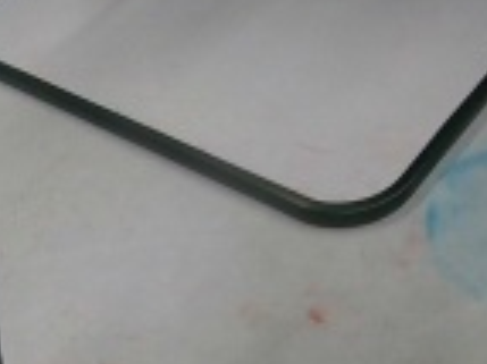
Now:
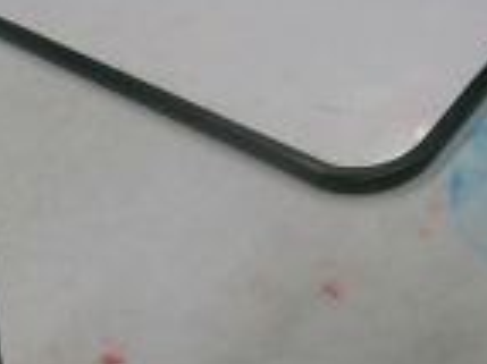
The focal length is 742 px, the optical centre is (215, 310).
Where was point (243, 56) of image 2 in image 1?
[232, 99]
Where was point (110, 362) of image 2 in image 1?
out of view
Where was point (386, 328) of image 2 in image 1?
[368, 351]
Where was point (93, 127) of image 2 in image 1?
[90, 165]
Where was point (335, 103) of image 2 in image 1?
[318, 143]
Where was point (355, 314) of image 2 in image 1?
[339, 339]
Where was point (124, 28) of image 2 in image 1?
[119, 73]
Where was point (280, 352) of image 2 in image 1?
out of view
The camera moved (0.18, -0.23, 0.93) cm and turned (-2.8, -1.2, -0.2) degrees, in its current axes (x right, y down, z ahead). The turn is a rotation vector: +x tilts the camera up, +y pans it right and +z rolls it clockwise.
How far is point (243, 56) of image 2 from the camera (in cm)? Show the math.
Same point in image 1: (232, 99)
Lens distortion: small
With the camera's turn undone = (232, 99) rotated by (2.8, 1.2, 0.2) degrees = (249, 59)
Shift in x = 249 - 243 = 6 px, too small to triangulate
Depth by eye ≈ 18.5 cm
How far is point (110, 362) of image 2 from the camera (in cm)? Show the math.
Same point in image 1: out of view, so can't triangulate
Depth by eye ≈ 14.6 cm
